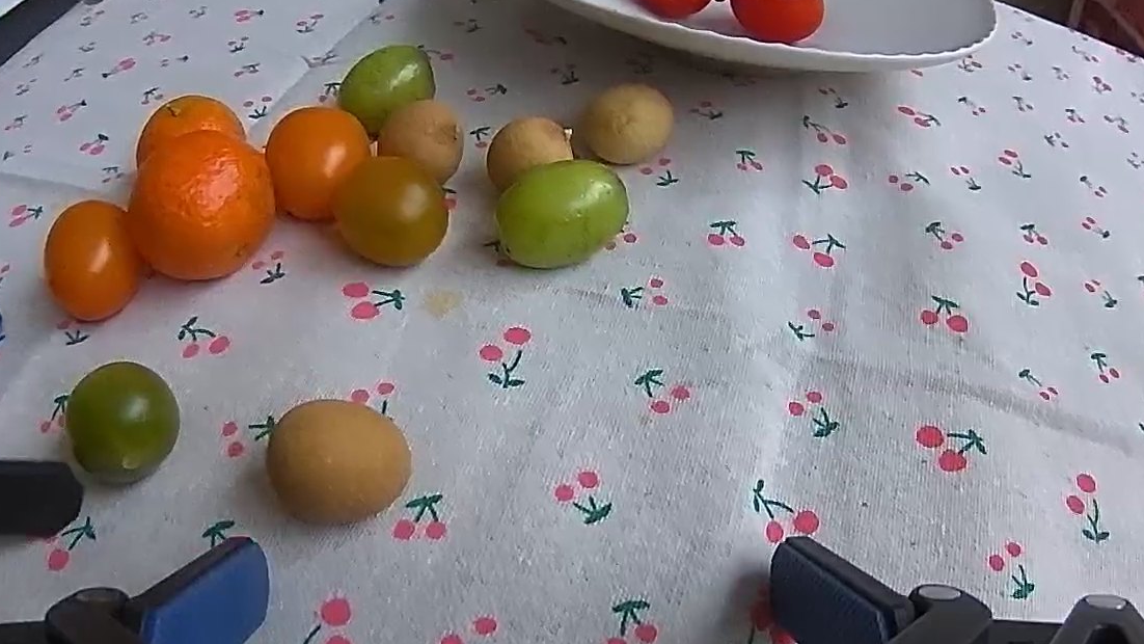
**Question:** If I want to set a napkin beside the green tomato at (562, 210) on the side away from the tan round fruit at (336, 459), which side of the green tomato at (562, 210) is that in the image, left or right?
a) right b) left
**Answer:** a)

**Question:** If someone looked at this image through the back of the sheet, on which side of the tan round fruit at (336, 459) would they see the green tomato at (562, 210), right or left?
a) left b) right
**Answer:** a)

